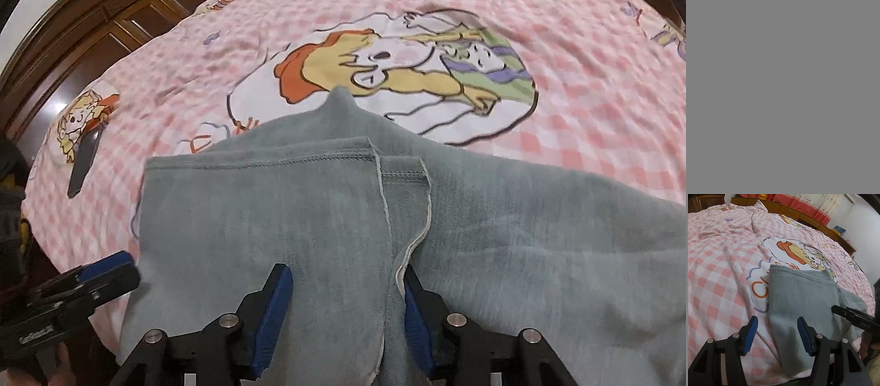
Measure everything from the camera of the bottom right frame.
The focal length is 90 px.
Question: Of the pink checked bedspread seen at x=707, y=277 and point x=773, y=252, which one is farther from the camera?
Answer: Point x=773, y=252 is more distant.

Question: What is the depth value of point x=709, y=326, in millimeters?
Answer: 88 mm.

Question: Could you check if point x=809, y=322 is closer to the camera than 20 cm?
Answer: Yep.

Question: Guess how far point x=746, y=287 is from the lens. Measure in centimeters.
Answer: Maybe 13.3 cm.

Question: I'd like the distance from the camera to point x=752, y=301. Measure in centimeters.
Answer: It's 13.1 cm away.

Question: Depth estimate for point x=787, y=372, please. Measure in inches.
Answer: The camera is 3.6 in from point x=787, y=372.

